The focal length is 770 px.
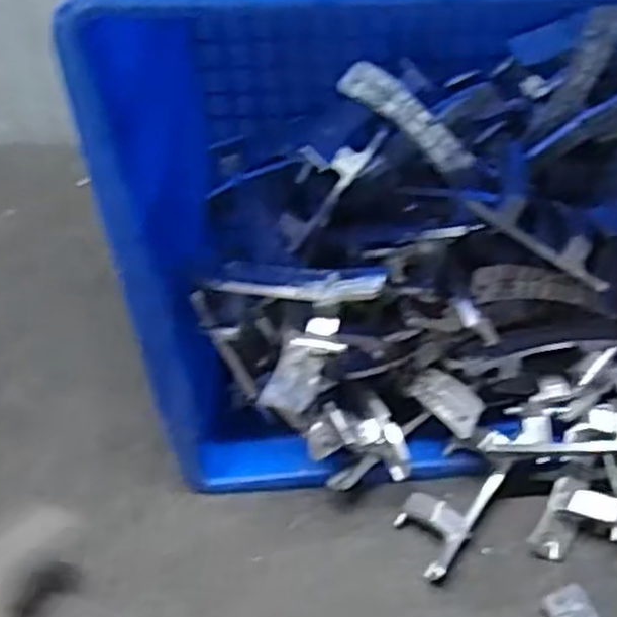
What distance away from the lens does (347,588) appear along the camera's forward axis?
580mm

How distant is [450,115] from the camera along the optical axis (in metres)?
0.62

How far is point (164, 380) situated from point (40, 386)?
0.790 ft

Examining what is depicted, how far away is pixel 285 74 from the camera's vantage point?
727mm

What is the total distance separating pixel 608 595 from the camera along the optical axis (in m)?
0.55

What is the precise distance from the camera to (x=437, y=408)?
59.3 cm

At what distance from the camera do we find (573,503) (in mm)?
576

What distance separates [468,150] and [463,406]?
217 mm

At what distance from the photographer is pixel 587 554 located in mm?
570

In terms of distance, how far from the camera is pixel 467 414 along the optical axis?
1.889 feet

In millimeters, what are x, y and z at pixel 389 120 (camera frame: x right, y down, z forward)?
(71, -159, 645)

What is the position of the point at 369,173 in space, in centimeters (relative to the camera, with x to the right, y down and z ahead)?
(5.2, -11.2, 63.1)

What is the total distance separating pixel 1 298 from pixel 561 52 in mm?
612

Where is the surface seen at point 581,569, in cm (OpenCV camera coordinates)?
(20.8, 19.7, 56.6)

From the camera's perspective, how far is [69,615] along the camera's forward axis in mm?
376

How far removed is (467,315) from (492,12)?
0.32 meters

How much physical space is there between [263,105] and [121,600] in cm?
44.3

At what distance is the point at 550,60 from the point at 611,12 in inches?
3.37
